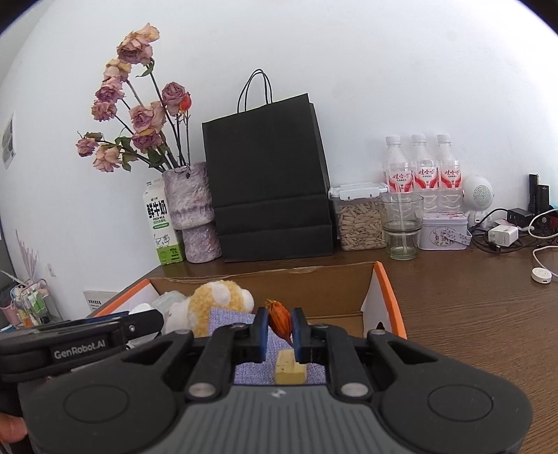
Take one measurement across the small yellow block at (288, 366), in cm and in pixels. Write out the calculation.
Actual size ≈ 2.1 cm
Edges: (275, 366), (306, 366)
Size in pixels = 306 - 275 = 31 px
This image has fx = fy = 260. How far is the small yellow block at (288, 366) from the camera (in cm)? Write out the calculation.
Depth = focal length * actual size / size in pixels = 260 * 2.1 / 31 = 17.6 cm
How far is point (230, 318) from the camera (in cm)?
21.4
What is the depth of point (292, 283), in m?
0.308
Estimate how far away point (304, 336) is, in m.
0.097
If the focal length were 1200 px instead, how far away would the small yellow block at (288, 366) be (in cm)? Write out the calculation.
Depth = focal length * actual size / size in pixels = 1200 * 2.1 / 31 = 81.3 cm
